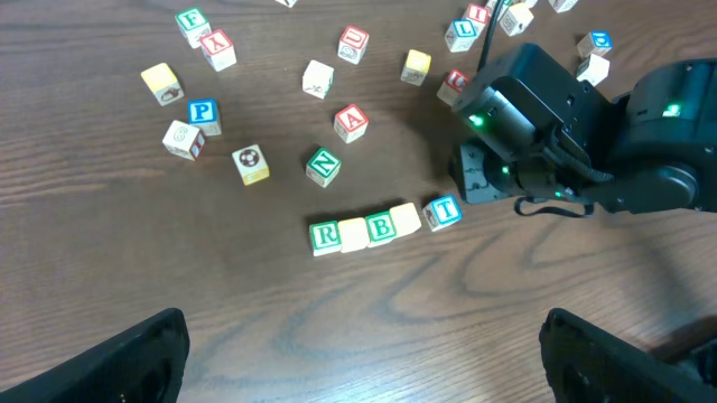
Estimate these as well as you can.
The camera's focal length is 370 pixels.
Guess how far the surface at (235,191) is from the lens. -> Approx. 418 millimetres
Guess how far the surface at (455,232) is from the lens. -> Approx. 447 millimetres
Guess how far the surface at (593,183) is from the lens. -> Approx. 240 millimetres
Guess how far the surface at (205,147) is from the lens. -> Approx. 428 millimetres
Guess how far the surface at (363,187) is from the lens. -> Approx. 445 millimetres
Guess how far the surface at (373,161) is from the lens. -> Approx. 458 millimetres
What depth would a depth sensor at the camera report for the surface at (164,329)? -> Approx. 87 millimetres
How far is it from the surface at (455,232) over to the surface at (373,161)? -> Approx. 133 millimetres
